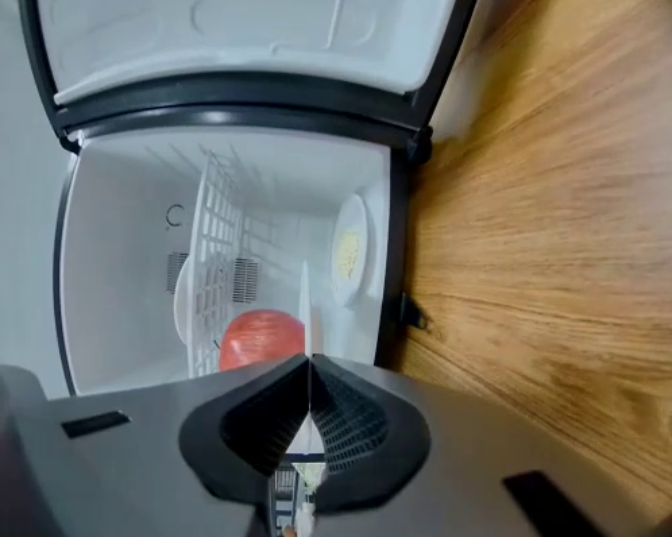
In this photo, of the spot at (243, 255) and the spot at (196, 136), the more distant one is the spot at (243, 255).
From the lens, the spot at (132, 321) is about 275 mm away.
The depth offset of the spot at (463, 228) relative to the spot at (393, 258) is -51 mm.
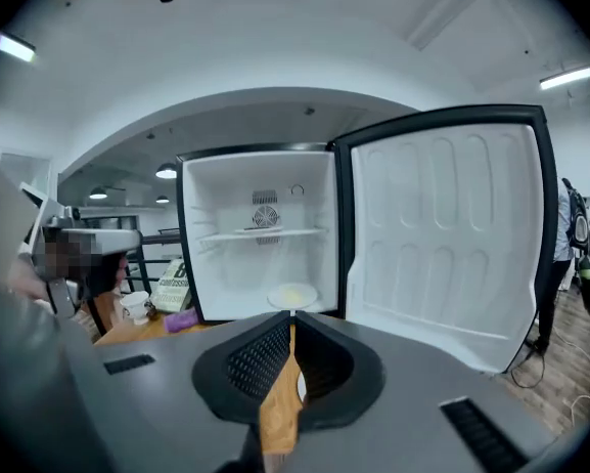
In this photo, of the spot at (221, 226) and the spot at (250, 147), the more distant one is the spot at (221, 226).
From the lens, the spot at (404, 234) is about 253 mm away.
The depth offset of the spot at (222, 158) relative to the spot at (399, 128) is 110 mm.
